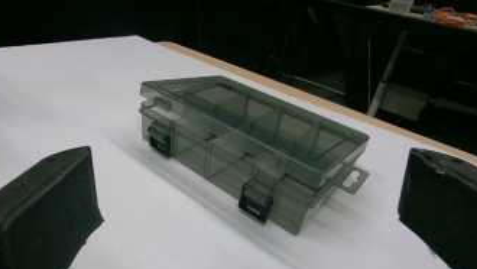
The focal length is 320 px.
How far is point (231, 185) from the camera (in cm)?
27.3
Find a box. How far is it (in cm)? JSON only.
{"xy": [278, 155], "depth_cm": 23.3}
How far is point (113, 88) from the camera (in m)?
0.445
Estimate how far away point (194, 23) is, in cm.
154.1
